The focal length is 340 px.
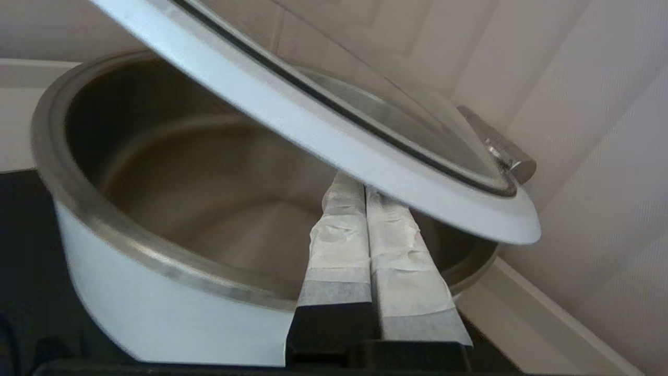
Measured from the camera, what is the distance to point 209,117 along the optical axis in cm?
32.5

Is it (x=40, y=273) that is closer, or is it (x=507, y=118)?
(x=40, y=273)

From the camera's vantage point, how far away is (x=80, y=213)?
0.136 metres

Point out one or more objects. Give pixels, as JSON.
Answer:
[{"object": "pot", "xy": [156, 292]}]

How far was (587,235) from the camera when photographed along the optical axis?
0.305 m

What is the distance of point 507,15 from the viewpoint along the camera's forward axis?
0.323 meters

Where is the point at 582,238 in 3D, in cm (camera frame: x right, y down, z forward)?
(22.8, 4.5, 30.9)

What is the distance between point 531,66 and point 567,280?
20.8cm

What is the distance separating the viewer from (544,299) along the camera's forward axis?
302mm

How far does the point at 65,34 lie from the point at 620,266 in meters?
0.682

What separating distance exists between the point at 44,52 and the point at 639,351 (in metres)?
0.735

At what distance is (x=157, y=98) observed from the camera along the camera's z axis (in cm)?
28.5

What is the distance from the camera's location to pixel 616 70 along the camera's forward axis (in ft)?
0.885

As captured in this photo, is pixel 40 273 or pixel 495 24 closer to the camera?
pixel 40 273

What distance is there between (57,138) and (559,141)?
0.375 meters

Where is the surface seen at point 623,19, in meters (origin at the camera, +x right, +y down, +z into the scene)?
(0.226, -0.133, 0.262)

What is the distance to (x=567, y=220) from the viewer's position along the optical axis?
0.315 m
